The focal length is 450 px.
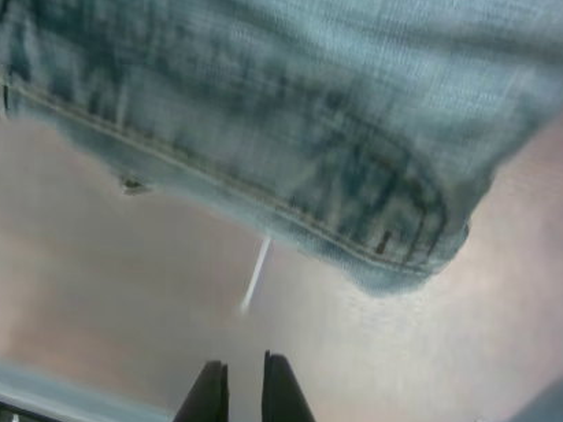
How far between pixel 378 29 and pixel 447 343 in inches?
7.56

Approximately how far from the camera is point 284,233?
5.32 inches

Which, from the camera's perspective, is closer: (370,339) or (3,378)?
(370,339)

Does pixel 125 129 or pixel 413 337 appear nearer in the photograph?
pixel 125 129

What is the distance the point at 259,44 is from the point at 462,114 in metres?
0.060

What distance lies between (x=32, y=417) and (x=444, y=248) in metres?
0.351

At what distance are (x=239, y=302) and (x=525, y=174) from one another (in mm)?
153

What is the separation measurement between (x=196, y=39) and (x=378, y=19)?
4.9 cm

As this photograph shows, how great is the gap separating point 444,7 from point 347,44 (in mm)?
25

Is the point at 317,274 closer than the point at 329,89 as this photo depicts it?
No

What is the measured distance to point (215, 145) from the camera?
12.6cm

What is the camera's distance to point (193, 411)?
0.068m

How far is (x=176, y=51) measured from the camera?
12.4 centimetres

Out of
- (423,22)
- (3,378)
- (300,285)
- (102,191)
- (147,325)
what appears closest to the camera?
(423,22)

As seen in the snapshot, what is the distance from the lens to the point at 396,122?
0.133 m

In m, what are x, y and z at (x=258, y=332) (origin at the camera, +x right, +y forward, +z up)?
(-0.015, 0.267, -0.073)

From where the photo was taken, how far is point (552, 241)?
0.215m

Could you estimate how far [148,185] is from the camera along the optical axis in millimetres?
136

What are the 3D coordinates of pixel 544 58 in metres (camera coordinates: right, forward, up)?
(0.068, 0.126, 0.040)

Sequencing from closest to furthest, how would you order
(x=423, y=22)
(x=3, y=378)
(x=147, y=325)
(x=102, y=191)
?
1. (x=423, y=22)
2. (x=102, y=191)
3. (x=147, y=325)
4. (x=3, y=378)

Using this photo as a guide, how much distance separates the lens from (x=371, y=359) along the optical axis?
270mm

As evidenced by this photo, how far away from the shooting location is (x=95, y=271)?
0.253m

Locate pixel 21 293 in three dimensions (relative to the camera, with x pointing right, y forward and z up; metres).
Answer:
(-0.170, 0.271, -0.054)
